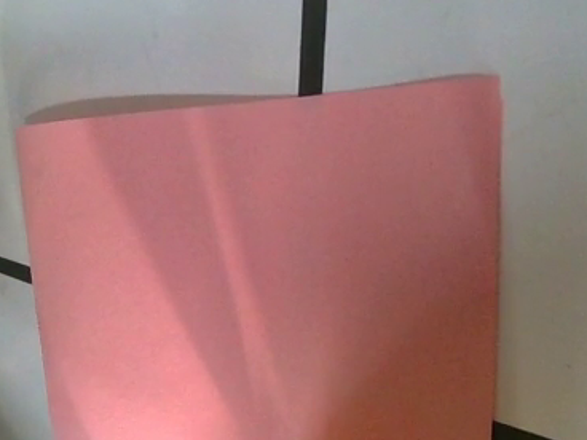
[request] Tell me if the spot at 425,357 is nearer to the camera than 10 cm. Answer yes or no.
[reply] Yes.
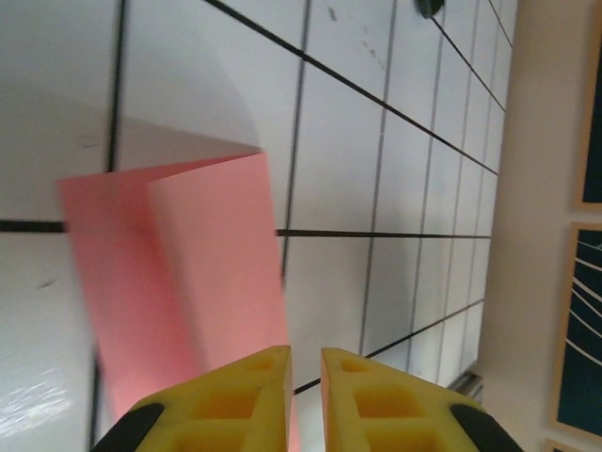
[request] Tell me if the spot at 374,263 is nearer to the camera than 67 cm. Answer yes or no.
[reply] Yes.
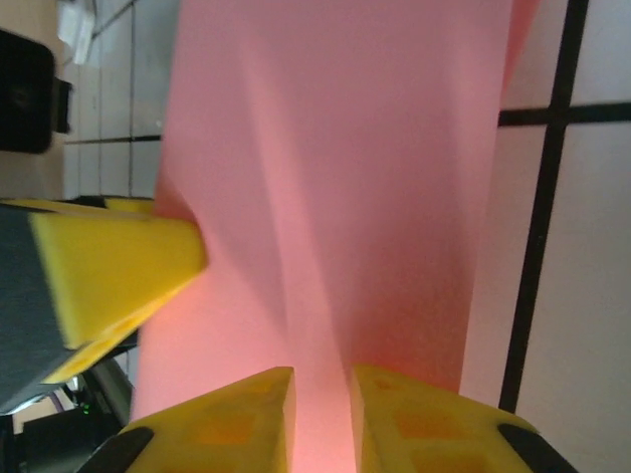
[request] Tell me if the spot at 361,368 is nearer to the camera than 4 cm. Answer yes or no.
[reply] No.
